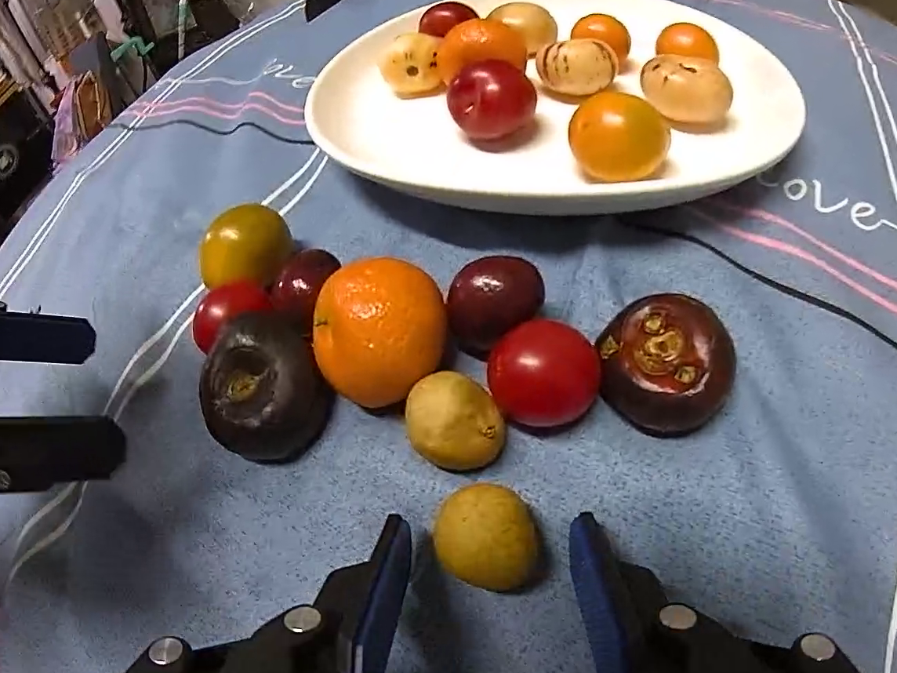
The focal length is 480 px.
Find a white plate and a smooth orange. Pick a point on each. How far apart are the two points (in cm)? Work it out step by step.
White plate: at (409, 145), depth ≈ 20.6 cm
Smooth orange: at (379, 329), depth ≈ 12.5 cm
Difference across the image ≈ 10.5 cm
Depth difference = 20.6 - 12.5 = 8.1 cm
Distance = √(difference across the image² + depth difference²) = √(10.5² + 8.1²) = 13.3 cm
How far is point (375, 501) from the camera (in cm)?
13.6
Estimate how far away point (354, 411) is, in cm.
15.0
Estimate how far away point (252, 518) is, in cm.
13.8
